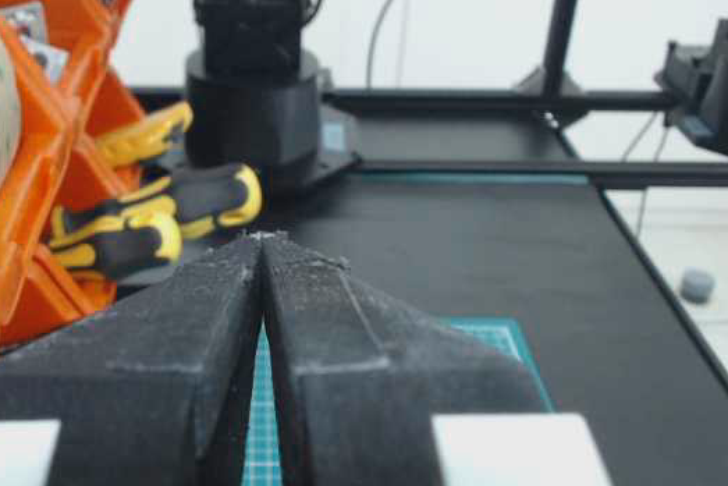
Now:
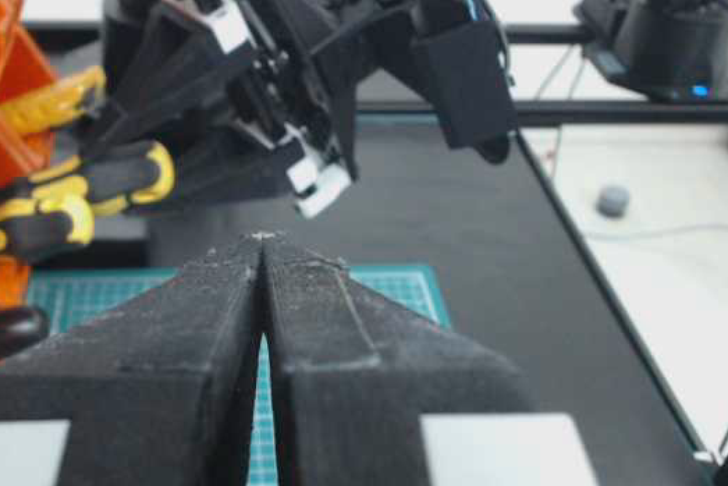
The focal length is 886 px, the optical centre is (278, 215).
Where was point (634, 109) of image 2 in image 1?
[723, 170]
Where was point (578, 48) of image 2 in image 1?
[662, 113]
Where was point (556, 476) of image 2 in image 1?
on the gripper
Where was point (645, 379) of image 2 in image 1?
out of view
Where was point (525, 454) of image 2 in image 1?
on the gripper
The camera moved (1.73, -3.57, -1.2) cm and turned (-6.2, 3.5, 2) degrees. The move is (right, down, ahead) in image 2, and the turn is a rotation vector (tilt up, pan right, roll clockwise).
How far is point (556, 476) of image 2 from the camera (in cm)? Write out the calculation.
In image 1: it moves with the camera, so can't triangulate
Estimated depth ≈ 4.7 cm
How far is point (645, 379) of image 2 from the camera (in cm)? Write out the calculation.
In image 1: out of view, so can't triangulate
Estimated depth ≈ 53.3 cm
